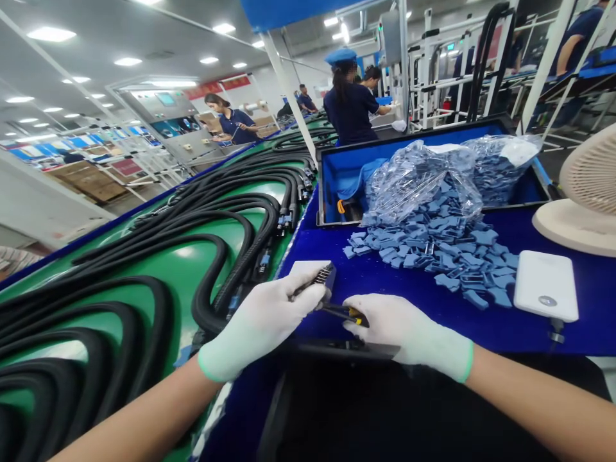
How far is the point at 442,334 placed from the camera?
223 mm

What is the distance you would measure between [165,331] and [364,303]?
22.00 inches

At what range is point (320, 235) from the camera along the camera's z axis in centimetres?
60.1

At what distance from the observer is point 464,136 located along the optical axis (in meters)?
0.601

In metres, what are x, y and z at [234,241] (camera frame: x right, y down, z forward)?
(-0.274, 0.055, 0.839)

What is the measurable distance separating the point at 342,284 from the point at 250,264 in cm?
30.2

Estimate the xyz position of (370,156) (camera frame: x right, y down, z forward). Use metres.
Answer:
(0.245, -0.382, 0.755)

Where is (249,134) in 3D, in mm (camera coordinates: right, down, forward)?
(-891, -2007, 3408)

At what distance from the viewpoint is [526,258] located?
0.306m

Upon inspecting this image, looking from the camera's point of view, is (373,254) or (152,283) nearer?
(373,254)

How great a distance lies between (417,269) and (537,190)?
1.519ft

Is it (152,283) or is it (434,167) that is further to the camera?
(152,283)

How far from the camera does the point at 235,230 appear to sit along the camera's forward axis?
2.978 ft

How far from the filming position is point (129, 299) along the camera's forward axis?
0.744 metres

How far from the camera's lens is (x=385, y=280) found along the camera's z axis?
0.405 meters

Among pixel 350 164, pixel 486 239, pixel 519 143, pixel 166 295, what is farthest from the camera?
pixel 350 164

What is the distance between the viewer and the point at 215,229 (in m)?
0.963

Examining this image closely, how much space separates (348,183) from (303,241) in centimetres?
41.5

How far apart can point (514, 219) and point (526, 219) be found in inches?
1.05

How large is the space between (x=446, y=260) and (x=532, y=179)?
1.448ft

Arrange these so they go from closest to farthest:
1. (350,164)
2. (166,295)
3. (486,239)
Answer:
1. (486,239)
2. (166,295)
3. (350,164)

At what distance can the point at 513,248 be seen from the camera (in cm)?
44.5

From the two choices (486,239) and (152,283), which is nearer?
(486,239)
